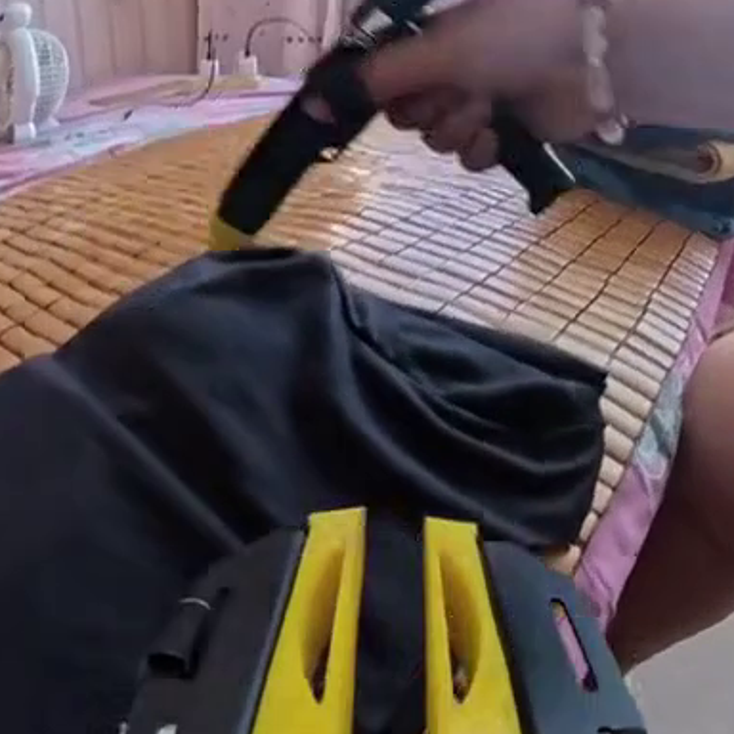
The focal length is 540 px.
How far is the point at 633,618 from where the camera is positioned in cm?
48.1

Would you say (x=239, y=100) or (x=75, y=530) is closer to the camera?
(x=75, y=530)

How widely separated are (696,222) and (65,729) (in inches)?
32.23

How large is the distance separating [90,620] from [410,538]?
0.499 feet

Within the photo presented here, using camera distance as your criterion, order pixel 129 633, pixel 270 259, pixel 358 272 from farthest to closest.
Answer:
pixel 358 272, pixel 270 259, pixel 129 633

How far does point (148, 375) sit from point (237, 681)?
0.826 feet

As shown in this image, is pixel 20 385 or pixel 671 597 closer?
pixel 20 385

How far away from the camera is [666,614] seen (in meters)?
0.450

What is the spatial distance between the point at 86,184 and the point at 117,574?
704 mm

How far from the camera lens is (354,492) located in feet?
0.862

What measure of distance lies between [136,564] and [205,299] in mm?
170

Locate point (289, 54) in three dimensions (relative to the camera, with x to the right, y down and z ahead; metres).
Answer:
(-0.276, -1.120, 1.788)

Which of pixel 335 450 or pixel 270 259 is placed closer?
pixel 335 450

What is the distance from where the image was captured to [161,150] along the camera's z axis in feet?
2.836

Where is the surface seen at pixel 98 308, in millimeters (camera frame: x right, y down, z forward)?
(-228, -59, 437)

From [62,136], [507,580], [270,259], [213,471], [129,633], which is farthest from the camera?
[62,136]

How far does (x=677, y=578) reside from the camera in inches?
16.42

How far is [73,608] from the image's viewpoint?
0.205 m

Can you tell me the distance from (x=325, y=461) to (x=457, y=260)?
289 millimetres

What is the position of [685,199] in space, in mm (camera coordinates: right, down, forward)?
(415, -247, 646)

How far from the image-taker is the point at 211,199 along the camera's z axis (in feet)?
2.089

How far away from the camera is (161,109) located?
1196 millimetres

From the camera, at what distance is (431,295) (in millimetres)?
442
